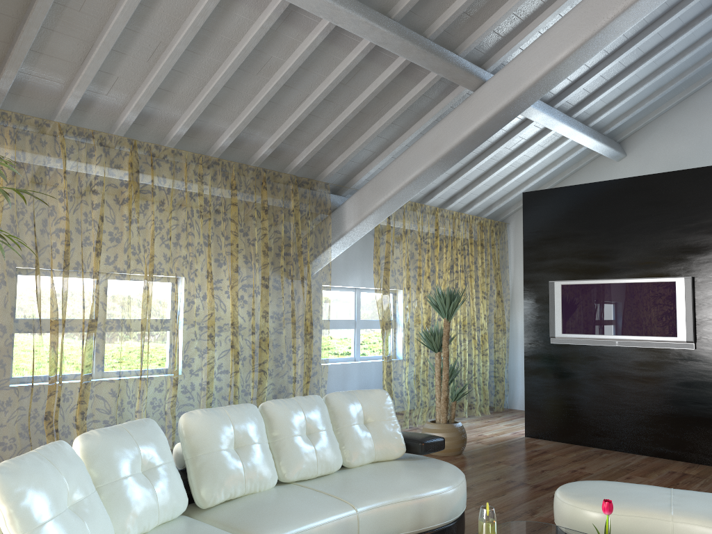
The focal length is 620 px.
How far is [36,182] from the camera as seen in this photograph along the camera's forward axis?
9455 mm

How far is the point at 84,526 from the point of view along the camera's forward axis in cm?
206

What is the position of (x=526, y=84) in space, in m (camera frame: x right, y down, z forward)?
(1.37, -1.46, 4.95)

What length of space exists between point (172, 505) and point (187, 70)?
3057 millimetres

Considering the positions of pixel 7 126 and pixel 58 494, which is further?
pixel 7 126

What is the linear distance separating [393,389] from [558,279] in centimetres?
577

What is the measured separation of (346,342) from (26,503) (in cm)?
587

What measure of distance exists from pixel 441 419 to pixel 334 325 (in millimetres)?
2251

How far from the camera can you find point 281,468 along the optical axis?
3101 mm

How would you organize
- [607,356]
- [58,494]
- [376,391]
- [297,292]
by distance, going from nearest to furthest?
[58,494], [376,391], [607,356], [297,292]

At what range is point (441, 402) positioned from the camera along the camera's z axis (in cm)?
567

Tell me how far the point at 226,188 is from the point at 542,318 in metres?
5.68

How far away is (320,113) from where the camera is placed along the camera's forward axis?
534 centimetres

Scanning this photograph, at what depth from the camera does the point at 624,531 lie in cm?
292

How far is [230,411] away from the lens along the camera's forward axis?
3025 millimetres

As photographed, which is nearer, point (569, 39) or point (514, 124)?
point (569, 39)

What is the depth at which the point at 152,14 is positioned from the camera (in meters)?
3.91

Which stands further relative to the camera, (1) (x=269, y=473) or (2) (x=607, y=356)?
(2) (x=607, y=356)

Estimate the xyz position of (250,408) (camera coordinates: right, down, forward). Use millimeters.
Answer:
(-535, 719, 3132)

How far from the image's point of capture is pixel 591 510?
3.00 metres

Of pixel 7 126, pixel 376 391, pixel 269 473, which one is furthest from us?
pixel 7 126

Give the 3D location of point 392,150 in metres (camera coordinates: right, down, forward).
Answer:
(0.36, -1.16, 6.13)

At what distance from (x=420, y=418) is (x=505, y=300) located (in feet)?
13.5
